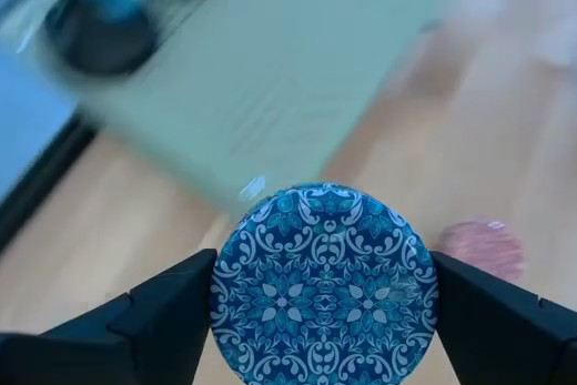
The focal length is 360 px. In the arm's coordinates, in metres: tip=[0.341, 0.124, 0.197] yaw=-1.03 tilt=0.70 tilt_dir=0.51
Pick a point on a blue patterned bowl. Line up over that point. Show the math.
Blue patterned bowl: at (324, 291)
Spot straight below the gripper: (319, 265)
Offset right in the image ≈ -0.001 m
Offset up in the image ≈ -0.009 m
Image right, in the arm's axes = (cos(yaw), sin(yaw)) = (cos(-1.03), sin(-1.03)) = (0.515, -0.857)
Image up, in the arm's axes = (-sin(yaw), cos(yaw)) = (0.857, 0.515)
Move = offset right × image right + offset up × image up = -0.001 × (0.515, -0.857) + (-0.009) × (0.857, 0.515) = (-0.008, -0.004) m
Goal = tip + move = (0.341, 0.124) + (-0.008, -0.004) = (0.333, 0.120) m
Distance to move = √((-0.008)² + (-0.004)²) = 0.009 m
Lined up before the move (within 0.02 m)? 0.009 < 0.02, so yes
